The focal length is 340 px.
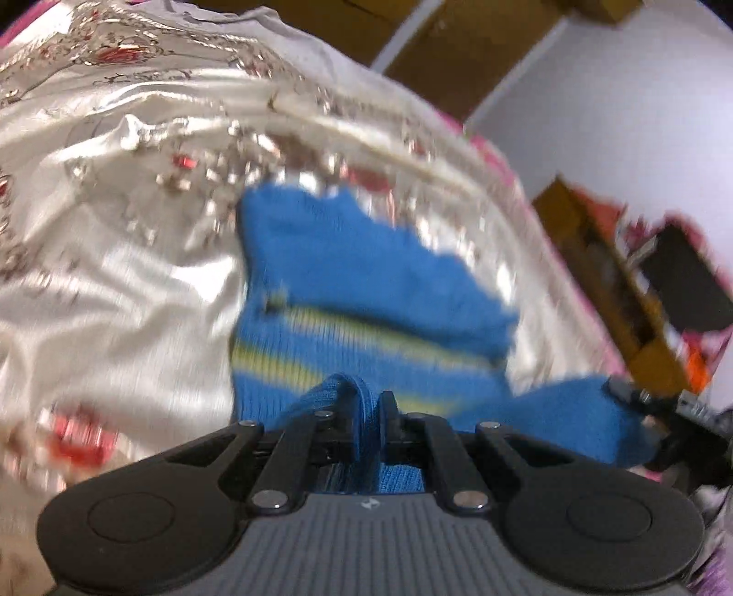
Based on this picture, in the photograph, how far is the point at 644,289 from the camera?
1.199 metres

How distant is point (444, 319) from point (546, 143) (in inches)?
95.89

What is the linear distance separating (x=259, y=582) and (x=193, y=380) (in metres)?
0.190

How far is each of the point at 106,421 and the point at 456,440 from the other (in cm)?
19.3

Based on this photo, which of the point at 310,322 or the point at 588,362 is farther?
the point at 588,362

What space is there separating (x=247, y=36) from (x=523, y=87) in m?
2.720

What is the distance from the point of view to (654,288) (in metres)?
1.189

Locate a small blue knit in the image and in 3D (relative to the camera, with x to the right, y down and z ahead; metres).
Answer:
[367,275], at (-0.002, -0.041, 0.334)

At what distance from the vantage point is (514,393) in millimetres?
410

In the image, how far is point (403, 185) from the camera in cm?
54.7

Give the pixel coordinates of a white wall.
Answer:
[619, 92]

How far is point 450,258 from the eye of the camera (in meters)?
0.481

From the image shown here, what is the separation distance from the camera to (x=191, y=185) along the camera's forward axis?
297 millimetres

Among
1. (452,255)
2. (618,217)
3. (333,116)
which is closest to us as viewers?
(452,255)

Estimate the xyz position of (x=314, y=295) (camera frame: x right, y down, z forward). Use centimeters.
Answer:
(-4.7, -2.0, 29.1)

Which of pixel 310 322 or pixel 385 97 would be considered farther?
pixel 385 97

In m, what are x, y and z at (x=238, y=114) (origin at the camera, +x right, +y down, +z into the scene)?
(-0.189, -0.296, 0.408)

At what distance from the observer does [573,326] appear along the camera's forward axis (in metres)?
0.678

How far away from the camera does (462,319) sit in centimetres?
39.8

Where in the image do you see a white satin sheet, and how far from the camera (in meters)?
[115, 275], 0.200 meters
